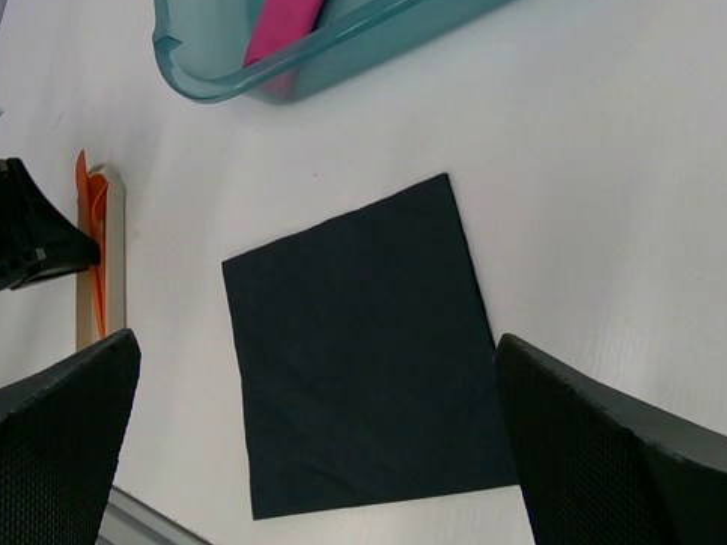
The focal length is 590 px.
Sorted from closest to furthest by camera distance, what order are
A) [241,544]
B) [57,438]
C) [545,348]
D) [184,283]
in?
[57,438]
[545,348]
[241,544]
[184,283]

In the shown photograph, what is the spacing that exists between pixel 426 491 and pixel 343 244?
6.81 inches

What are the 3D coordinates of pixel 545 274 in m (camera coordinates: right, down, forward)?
(0.107, 0.001, 0.354)

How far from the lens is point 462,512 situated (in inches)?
13.99

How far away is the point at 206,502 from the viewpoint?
1.465ft

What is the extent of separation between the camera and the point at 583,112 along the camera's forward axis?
1.177ft

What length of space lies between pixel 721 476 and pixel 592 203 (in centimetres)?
30.2

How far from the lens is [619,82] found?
352mm

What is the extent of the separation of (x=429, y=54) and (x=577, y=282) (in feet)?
0.622

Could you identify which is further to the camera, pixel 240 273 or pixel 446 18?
pixel 240 273

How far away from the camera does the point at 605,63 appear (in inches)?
14.07

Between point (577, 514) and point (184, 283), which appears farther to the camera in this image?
point (184, 283)

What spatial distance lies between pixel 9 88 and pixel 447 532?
70.4 cm

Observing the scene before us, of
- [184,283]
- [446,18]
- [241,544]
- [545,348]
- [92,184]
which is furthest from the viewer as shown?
[92,184]

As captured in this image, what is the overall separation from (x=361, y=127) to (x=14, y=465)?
14.81 inches

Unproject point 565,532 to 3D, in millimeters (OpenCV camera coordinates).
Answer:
(37, 47, 109)

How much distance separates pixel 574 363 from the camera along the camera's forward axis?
0.340m

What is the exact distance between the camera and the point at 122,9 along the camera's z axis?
60.5 cm

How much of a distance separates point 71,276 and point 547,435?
563 mm

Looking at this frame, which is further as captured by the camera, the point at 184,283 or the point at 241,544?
the point at 184,283

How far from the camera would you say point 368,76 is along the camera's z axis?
438 mm

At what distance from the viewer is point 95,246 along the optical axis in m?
0.528

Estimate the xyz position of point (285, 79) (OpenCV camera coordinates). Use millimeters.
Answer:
(-58, -143, 431)
